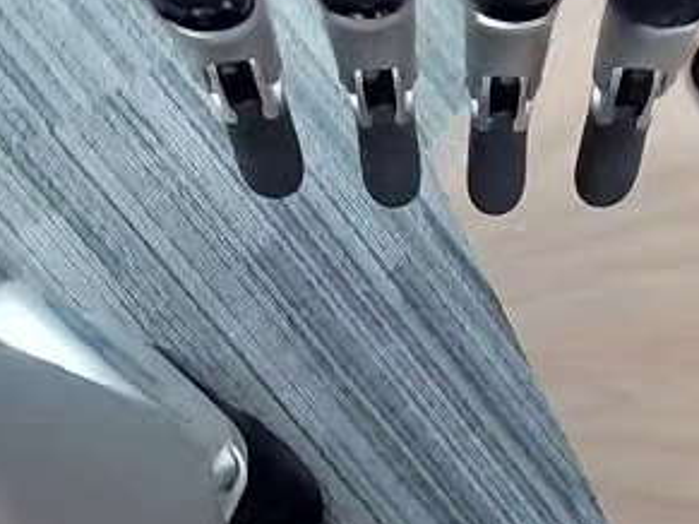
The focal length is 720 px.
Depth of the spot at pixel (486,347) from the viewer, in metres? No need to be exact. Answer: 0.60 metres
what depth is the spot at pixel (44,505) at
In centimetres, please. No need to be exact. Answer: 20 centimetres
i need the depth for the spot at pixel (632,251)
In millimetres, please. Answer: 357 millimetres
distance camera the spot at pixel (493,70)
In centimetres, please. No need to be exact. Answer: 14 centimetres
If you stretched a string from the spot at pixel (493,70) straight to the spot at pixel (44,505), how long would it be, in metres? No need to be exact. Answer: 0.16 metres
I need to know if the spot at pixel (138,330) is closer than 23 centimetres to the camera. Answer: no
